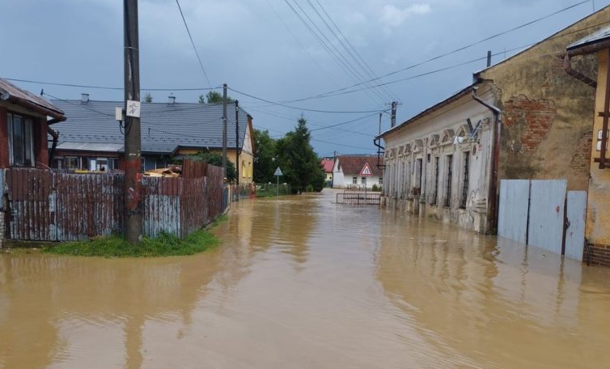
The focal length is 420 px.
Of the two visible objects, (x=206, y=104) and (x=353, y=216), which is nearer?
(x=353, y=216)

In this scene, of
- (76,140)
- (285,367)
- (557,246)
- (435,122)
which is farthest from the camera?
(76,140)

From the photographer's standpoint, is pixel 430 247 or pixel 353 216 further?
pixel 353 216

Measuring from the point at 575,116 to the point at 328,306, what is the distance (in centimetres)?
1147

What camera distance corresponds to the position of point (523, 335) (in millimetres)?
4888

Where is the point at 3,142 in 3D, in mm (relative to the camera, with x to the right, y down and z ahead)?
(-6874, -969, 9638)

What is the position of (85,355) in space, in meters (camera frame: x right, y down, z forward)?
(-2.10, 1.64, 4.05)

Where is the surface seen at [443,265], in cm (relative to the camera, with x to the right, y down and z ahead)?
(286, 166, 872)

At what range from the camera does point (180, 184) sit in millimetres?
9555

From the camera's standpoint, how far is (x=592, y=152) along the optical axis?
862 cm

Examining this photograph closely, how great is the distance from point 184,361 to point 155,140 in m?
31.0

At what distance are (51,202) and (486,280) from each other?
9.09 m

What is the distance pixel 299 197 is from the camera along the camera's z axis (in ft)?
136

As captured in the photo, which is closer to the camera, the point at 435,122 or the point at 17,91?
the point at 17,91

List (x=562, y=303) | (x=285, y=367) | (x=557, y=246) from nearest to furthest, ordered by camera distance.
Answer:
(x=285, y=367), (x=562, y=303), (x=557, y=246)

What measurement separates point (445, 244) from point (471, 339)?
7.00m

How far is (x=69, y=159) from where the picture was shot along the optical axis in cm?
2987

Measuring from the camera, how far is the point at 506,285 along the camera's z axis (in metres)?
7.20

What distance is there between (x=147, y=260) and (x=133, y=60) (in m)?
4.12

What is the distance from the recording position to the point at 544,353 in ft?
14.4

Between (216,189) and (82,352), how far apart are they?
11.6 metres

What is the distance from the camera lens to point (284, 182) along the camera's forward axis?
47.7 m

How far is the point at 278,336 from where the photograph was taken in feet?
15.3
